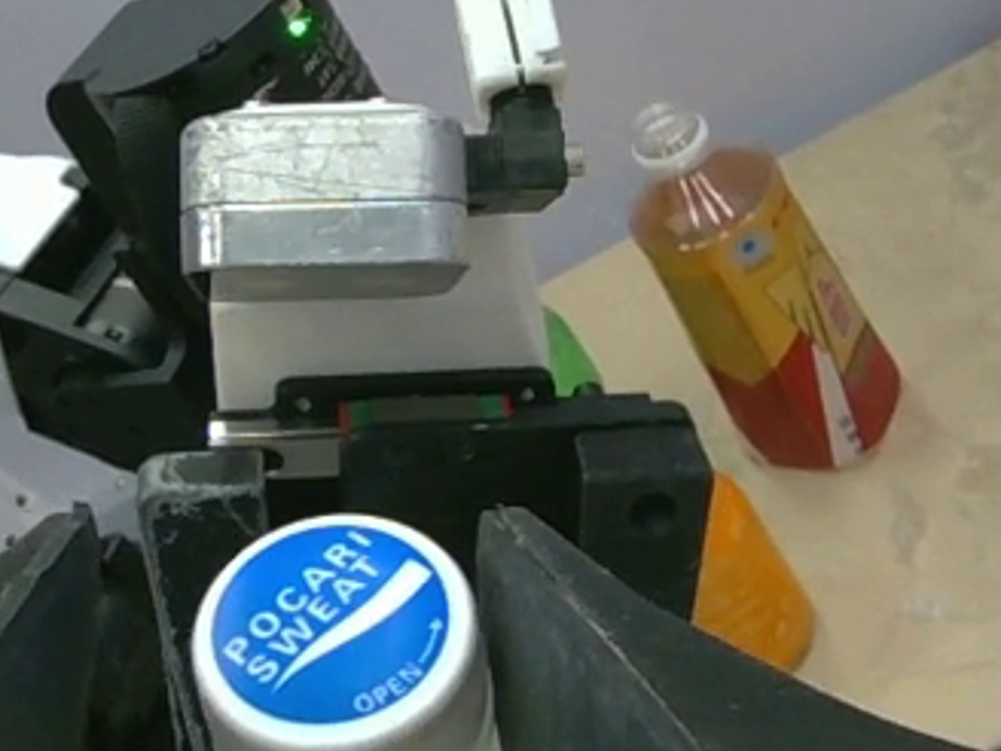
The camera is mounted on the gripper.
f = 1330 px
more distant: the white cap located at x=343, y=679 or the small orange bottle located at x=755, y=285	small orange bottle
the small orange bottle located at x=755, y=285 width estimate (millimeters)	64
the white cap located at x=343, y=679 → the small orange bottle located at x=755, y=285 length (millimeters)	443
